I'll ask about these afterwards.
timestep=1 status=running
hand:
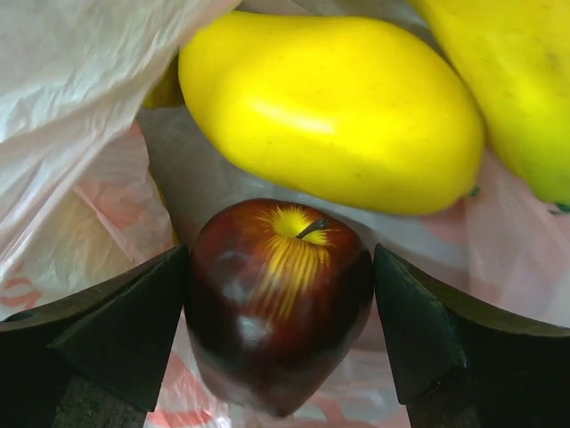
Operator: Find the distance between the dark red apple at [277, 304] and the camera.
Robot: 11.1 cm
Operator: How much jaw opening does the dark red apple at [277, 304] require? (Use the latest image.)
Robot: 6.7 cm
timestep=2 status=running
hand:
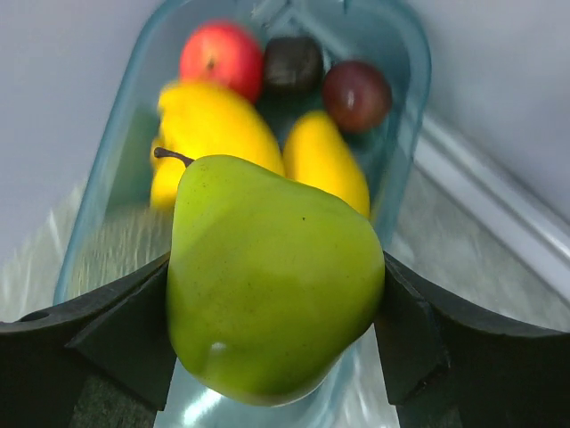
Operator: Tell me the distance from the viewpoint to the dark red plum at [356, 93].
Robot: 27.8 cm
